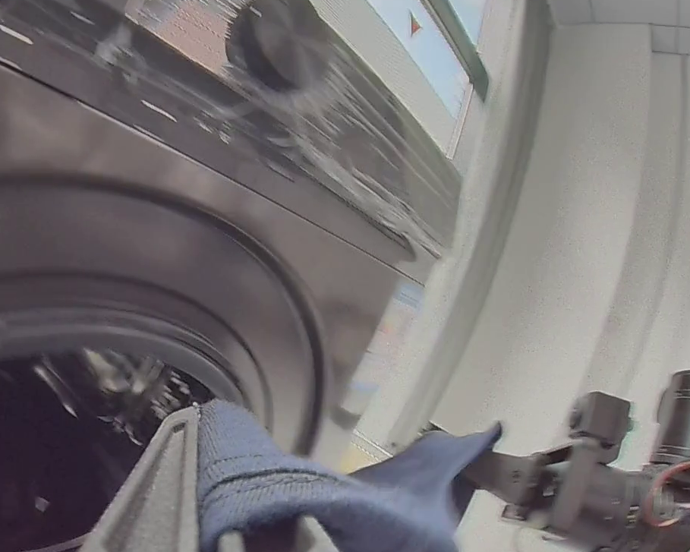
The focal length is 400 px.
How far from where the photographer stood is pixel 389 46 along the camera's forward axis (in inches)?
58.38

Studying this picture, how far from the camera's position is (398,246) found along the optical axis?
33.9 centimetres

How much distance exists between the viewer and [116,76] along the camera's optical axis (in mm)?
128

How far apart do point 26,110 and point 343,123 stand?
0.18 metres

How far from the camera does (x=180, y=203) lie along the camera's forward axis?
17.9cm

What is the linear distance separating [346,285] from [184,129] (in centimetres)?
17.8

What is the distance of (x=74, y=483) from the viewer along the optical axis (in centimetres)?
33.3

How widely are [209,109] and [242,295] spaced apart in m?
0.12

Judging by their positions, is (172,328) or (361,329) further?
(361,329)

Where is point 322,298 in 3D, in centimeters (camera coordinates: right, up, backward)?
(-1.5, -1.6, -29.1)

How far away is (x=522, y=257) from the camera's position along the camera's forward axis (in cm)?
244.5

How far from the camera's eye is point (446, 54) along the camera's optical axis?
1884 mm

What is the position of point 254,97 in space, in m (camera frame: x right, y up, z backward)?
(-0.042, 0.089, -0.182)

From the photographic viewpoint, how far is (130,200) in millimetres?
160

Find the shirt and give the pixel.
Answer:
(288, 511)

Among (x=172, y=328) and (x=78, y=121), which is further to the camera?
(x=172, y=328)

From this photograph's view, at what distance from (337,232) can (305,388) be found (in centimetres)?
13.3

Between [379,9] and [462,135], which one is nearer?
[379,9]
